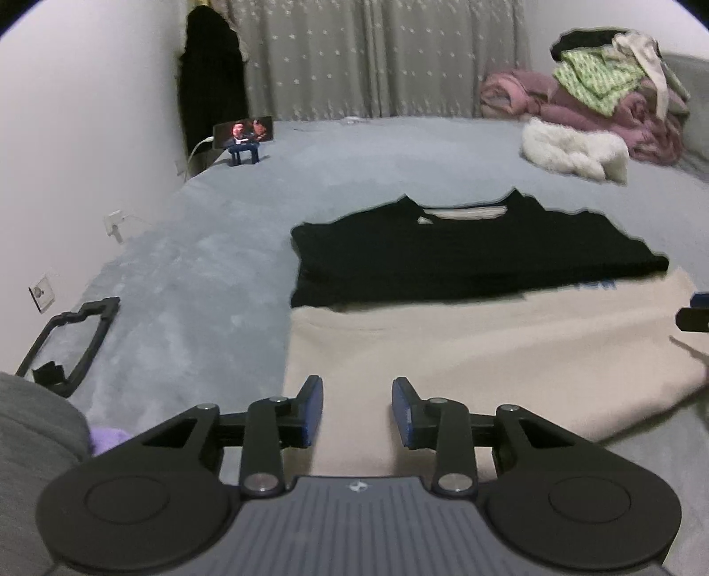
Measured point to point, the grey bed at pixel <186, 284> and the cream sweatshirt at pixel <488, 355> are two hundred fifty-nine millimetres apart.
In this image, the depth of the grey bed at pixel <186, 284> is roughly two hundred seventy-six millimetres.
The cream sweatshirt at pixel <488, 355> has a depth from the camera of one hundred ninety-seven millimetres.
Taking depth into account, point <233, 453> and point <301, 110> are two thousand four hundred seventeen millimetres apart.
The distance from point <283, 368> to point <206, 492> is one hundred forty-seven millimetres.
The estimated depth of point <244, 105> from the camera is one thousand eight hundred eleven millimetres.
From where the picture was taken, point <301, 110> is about two thousand thirty-one millimetres away.
